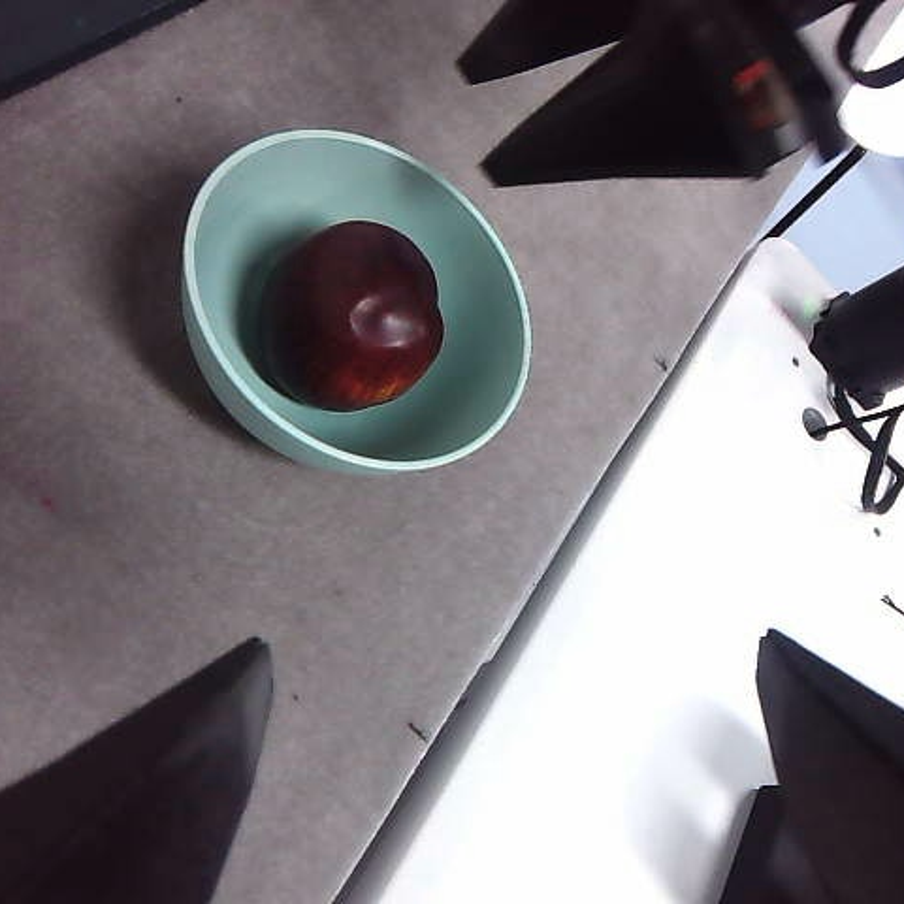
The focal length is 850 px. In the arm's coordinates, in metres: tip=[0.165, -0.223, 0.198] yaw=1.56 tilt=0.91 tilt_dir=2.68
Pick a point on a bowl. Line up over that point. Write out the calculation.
Bowl: pixel (287, 187)
Going straight down, the gripper lands at: (235, 763)
Gap right in the picture ≈ -0.016 m, ignoring height (the point only appears right of the landing spot because of the viewpoint)
Gap up in the picture ≈ 0.190 m
Picture right, in the arm's axes = (cos(yaw), sin(yaw)) = (cos(1.56), sin(1.56)) = (0.011, 1.000)
Picture up, in the arm's axes = (-sin(yaw), cos(yaw)) = (-1.000, 0.011)
Move = gap right × picture right + gap up × picture up = -0.016 × (0.011, 1.000) + 0.190 × (-1.000, 0.011) = (-0.190, -0.014) m
Goal = tip + move = (0.165, -0.223) + (-0.190, -0.014) = (-0.025, -0.237) m
Length of the move = √((-0.190)² + (-0.014)²) = 0.191 m
Lined up to begin with (within 0.02 m)? 0.191 ≥ 0.02, so no
